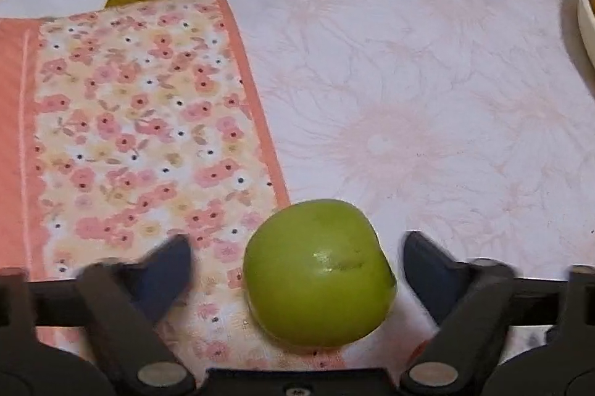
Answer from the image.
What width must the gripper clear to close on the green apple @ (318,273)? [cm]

5

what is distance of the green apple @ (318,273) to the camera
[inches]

5

